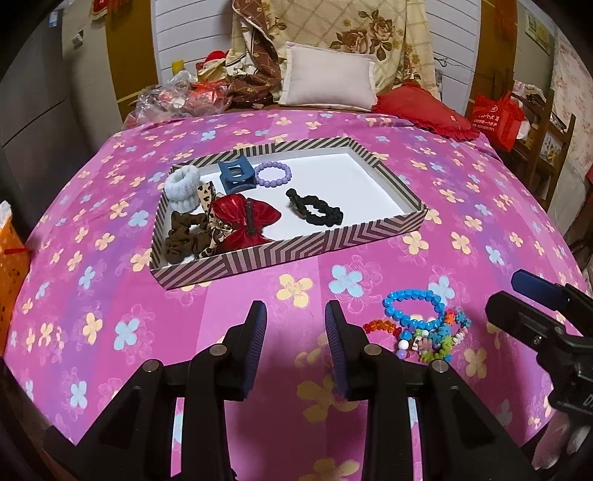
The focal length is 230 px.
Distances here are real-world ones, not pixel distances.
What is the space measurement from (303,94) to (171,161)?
2.030 ft

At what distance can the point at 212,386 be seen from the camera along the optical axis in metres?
0.06

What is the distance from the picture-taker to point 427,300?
0.694ft

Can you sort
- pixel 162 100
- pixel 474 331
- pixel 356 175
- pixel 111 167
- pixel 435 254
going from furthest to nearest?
pixel 162 100
pixel 111 167
pixel 356 175
pixel 435 254
pixel 474 331

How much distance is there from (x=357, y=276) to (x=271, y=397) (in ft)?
0.48

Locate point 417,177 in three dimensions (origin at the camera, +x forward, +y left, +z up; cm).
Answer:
(37.6, -22.8, 13.6)

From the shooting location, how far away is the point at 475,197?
0.35 m

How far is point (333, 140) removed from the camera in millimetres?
388

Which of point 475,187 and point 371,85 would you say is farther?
point 371,85

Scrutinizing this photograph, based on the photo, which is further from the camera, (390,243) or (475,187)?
(475,187)

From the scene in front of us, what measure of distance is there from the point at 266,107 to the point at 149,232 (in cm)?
75.1

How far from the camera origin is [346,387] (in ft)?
0.22

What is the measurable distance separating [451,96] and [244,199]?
1378 mm

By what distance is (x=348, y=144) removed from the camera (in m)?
0.40

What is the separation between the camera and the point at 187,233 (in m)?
0.22

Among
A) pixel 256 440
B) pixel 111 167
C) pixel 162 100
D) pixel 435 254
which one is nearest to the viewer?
pixel 256 440

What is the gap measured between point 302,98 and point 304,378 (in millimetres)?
924

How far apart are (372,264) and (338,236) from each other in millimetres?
52

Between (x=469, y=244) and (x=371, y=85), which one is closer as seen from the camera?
(x=469, y=244)

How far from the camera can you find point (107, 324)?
0.18 m

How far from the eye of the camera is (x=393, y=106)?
67.2 cm

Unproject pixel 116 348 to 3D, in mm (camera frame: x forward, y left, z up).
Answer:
(168, 192, -106)

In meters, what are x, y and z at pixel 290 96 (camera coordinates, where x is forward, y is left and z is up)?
(0.769, 0.027, 0.614)
